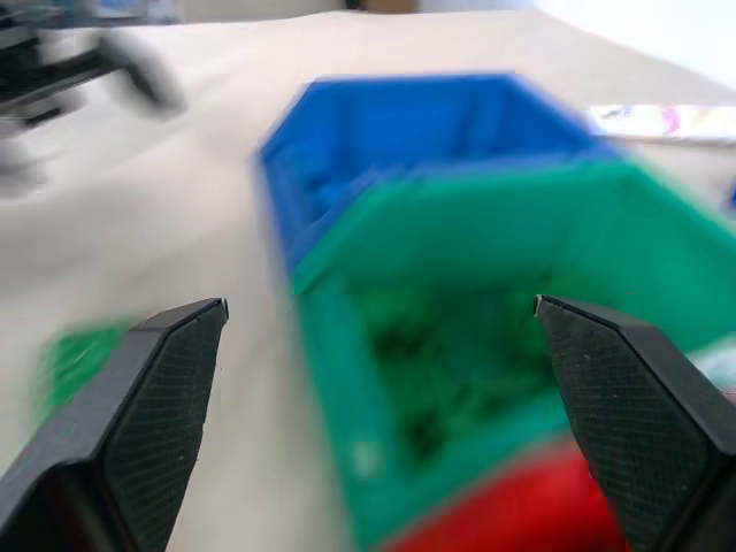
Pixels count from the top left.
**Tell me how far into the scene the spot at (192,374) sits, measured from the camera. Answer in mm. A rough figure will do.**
81

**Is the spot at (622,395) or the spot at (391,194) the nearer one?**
spot at (622,395)

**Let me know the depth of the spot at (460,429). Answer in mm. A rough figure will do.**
182

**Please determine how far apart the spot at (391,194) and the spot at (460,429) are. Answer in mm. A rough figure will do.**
98

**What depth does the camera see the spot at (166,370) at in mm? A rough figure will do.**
70

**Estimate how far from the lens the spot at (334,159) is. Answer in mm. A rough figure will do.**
296

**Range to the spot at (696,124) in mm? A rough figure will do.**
417

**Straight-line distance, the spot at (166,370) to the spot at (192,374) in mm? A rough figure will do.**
12

